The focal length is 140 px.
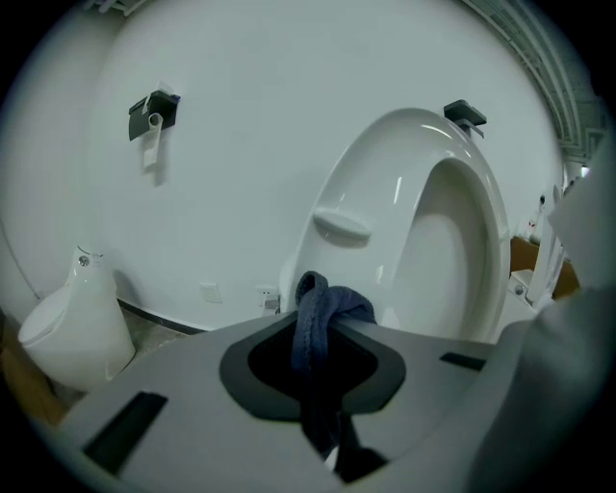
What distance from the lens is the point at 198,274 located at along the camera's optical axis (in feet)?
1.60

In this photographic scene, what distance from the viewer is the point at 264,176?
38.4cm

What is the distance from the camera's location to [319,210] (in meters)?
0.12

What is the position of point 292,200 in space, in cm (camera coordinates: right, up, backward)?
(-4.8, 12.1, -40.9)

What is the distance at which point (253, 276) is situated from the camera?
0.49m

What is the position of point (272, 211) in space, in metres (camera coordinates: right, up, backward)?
(-0.106, 0.092, -0.418)

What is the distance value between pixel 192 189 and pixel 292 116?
377 millimetres

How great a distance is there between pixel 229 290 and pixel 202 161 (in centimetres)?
46.4

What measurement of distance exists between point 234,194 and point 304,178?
0.21 m

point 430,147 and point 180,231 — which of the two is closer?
point 430,147

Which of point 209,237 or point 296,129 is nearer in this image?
point 296,129

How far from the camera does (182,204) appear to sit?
398mm

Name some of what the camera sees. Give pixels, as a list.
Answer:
- dark blue cloth (327, 303)

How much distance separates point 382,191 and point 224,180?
432 millimetres

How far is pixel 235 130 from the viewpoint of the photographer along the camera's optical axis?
334 mm

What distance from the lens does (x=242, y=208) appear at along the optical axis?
41.3cm

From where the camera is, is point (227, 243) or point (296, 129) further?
point (227, 243)

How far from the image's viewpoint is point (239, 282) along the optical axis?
498 millimetres
